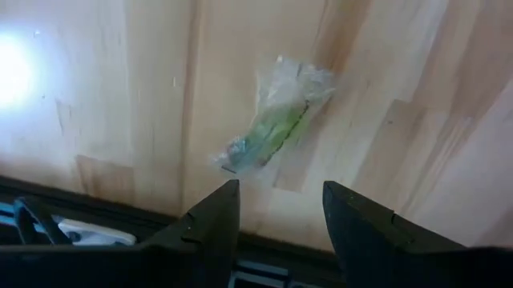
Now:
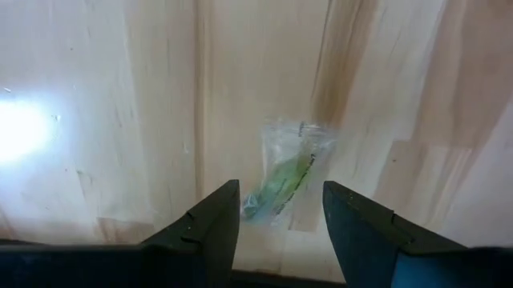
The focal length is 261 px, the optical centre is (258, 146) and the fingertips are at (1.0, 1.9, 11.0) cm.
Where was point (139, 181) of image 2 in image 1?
[122, 118]
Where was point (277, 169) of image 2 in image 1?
[268, 112]
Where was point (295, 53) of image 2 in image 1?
out of view
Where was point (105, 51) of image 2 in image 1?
out of view
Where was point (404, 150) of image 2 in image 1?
[402, 112]
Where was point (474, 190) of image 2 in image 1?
[464, 165]
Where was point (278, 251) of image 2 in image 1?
[260, 210]
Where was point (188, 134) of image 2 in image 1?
[179, 68]
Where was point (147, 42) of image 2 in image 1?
out of view
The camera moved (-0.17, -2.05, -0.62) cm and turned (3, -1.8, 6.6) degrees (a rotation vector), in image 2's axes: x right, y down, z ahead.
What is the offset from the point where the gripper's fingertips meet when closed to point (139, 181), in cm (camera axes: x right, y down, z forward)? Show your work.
Match in image 1: (122, 118)
Lens distortion: small
With the camera's turn undone = (122, 118) rotated by (-3, 1.8, -6.6) degrees = (131, 147)
Disparity in y = 147 − 181 = -34 px
Pixels from centre = 147 − 146 = 1 px
Depth = (focal length × move down − pixels from centre × move ahead) / disparity = (261 × (-2.05) − 1 × (-0.62)) / (-34) = (-535.05 − (-0.62)) / (-34) = -534.43 / (-34) = 15.7 cm
Right of the camera = (x − centre x) × depth / focal length = (139 − 258) × 15.7 / 261 = -7.2 cm
Down from the camera = (y − centre y) × depth / focal length = (181 − 146) × 15.7 / 261 = 2.1 cm
From the fingertips = (right, down, depth) − fingertips = (-7.2, 2.1, 15.7) − (1.0, 1.9, 11.0) = (-8.2, 0.2, 4.7) cm
Between the fingers? no
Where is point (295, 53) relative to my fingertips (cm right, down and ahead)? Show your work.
Match in image 1: out of view, so can't triangulate
Depth ≈ 11.4 cm
Right of the camera = (x − centre x) × depth / focal length = (295 − 258) × 11.4 / 261 = 1.6 cm
Down from the camera = (y − centre y) × depth / focal length = (53 − 146) × 11.4 / 261 = -4.1 cm
From the fingertips = (right, down, depth) − fingertips = (1.6, -4.1, 11.4) − (1.0, 1.9, 11.0) = (0.6, -6.0, 0.4) cm
Between the fingers? no
